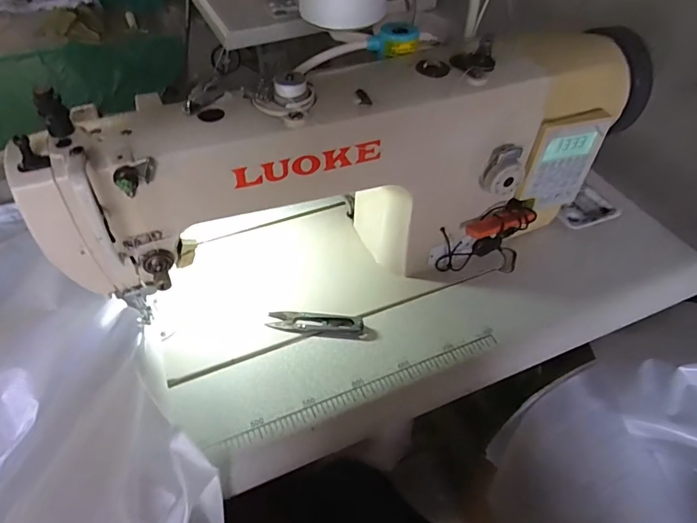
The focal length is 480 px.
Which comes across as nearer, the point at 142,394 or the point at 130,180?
the point at 130,180

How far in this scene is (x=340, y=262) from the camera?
1.926 feet

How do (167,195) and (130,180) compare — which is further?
(167,195)

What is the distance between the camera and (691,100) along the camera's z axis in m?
0.79

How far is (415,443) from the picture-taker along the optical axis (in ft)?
3.71

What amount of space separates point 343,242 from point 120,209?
0.30 metres

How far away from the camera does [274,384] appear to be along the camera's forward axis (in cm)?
46.1

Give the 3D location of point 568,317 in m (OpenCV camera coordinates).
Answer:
(0.239, 0.061, 0.525)

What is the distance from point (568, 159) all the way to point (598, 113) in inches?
2.00

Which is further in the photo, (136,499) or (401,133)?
(401,133)

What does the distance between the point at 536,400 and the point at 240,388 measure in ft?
1.42

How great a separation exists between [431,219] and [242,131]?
230mm

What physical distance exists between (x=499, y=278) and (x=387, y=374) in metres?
0.19

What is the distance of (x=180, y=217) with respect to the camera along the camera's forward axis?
385mm

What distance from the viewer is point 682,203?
0.83m

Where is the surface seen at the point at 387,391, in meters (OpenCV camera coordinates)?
(0.038, 0.126, 0.461)

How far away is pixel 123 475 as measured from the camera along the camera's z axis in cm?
35.2

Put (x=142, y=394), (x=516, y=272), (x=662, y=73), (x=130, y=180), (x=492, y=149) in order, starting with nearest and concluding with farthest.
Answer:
(x=130, y=180) → (x=142, y=394) → (x=492, y=149) → (x=516, y=272) → (x=662, y=73)

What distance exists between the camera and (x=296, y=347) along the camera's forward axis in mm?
491

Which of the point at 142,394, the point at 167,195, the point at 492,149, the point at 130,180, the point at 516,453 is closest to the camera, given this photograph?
the point at 130,180

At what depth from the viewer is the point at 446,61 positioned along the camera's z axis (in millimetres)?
445

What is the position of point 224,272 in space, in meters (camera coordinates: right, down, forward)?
(-0.150, 0.014, 0.572)

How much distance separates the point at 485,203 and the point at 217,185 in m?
0.30
